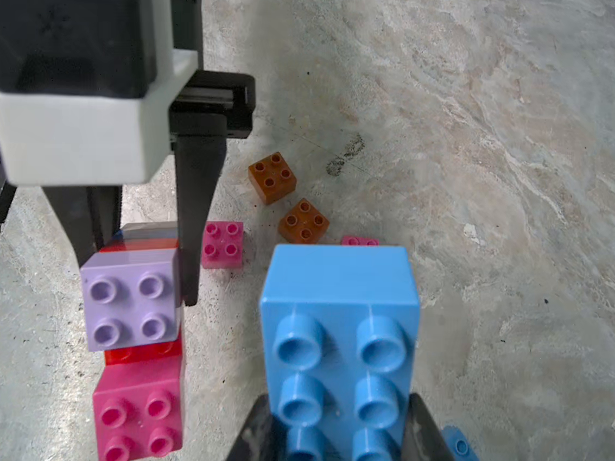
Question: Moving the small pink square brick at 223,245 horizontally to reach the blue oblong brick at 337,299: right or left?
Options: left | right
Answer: right

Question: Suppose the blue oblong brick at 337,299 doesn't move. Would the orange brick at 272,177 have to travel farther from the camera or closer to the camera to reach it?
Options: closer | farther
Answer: closer

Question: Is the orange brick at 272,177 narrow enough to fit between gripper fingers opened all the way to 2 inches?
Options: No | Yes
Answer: Yes

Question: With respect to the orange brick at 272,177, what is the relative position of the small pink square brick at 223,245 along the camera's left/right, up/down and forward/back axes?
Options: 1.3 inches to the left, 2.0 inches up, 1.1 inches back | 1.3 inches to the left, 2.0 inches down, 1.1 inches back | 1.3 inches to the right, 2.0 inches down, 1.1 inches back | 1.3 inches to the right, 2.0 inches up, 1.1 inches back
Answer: 1.3 inches to the left, 2.0 inches down, 1.1 inches back

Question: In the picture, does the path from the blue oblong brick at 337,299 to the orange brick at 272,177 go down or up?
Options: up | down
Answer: up

